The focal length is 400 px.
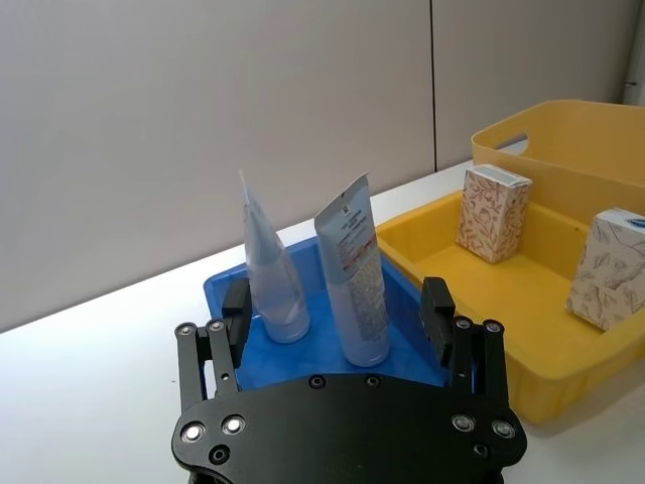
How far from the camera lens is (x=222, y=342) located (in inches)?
5.93

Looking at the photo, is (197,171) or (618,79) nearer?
(197,171)

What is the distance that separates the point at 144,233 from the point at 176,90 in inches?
7.25

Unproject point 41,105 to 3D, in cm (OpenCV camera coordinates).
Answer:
(-28.2, -13.8, 39.5)

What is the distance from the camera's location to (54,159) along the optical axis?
0.423 m

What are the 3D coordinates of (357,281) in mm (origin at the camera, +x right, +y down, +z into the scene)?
(28, 31, 309)

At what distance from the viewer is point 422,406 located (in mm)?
114

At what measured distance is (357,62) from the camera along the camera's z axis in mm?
529

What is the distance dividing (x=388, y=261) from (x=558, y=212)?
182mm

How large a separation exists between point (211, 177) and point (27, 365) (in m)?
0.292

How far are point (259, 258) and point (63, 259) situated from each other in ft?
0.968

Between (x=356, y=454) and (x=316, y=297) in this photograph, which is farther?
(x=316, y=297)

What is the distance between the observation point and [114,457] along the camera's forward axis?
327 mm

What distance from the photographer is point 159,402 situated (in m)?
0.369

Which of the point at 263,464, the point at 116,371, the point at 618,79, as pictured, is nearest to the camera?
the point at 263,464

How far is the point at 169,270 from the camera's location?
551 millimetres

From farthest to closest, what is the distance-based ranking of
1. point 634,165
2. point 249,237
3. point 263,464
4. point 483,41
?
point 483,41 → point 634,165 → point 249,237 → point 263,464

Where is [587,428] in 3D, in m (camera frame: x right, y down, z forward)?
(0.195, 0.137, 0.289)

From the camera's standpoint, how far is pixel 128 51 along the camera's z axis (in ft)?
1.336

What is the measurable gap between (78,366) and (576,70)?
89.0 centimetres

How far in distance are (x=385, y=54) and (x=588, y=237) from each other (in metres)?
0.356

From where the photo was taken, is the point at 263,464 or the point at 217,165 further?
the point at 217,165

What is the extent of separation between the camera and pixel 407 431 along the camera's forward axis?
10.7cm
